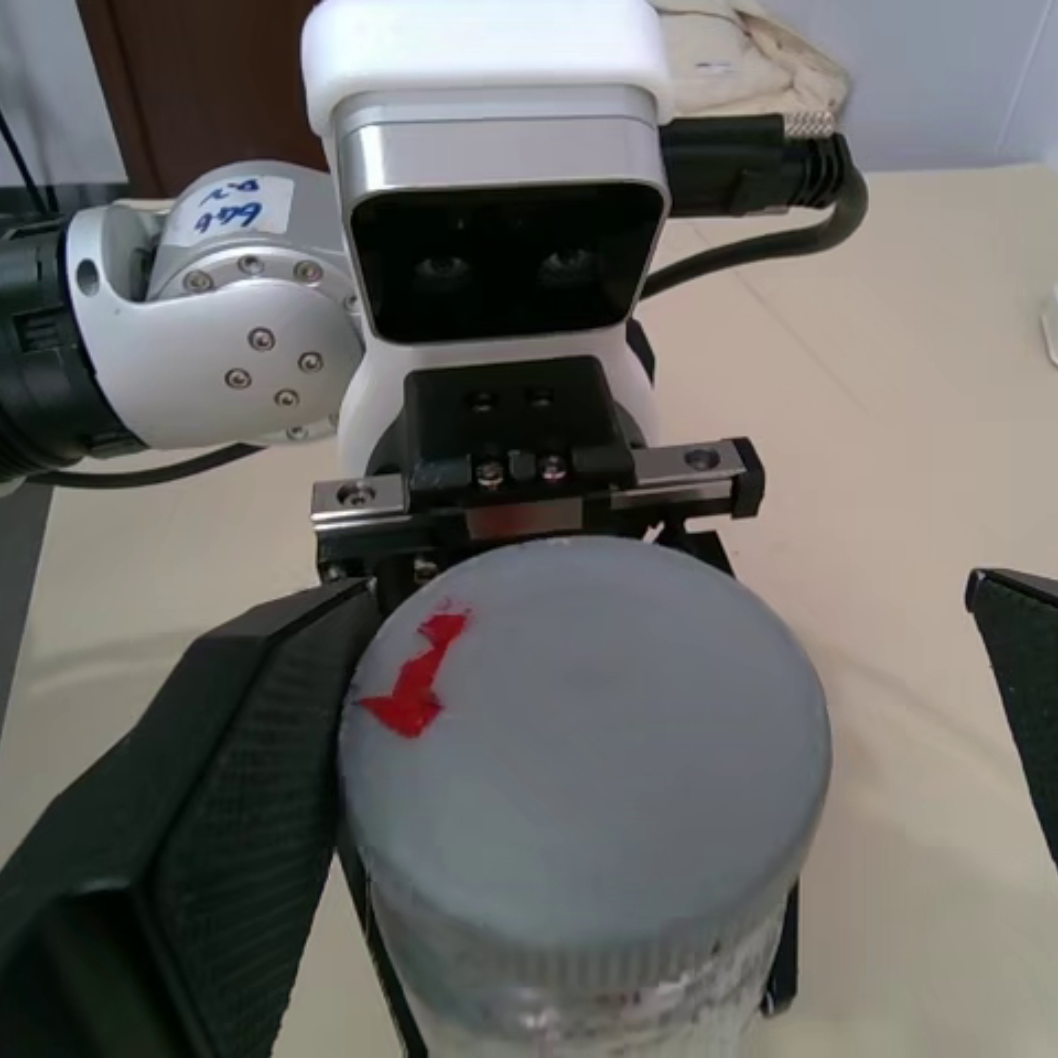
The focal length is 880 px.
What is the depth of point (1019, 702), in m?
0.092
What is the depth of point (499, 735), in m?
0.084
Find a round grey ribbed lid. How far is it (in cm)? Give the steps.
Position in the image: (602, 810)
Opposite edges: (342, 762), (829, 762)
Span in pixels = 829 - 342 = 487 px
Actual span: about 4.7 cm
Depth = focal length * actual span / span in pixels = 880 * 4.7 / 487 = 8.5 cm
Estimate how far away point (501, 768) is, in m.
0.081
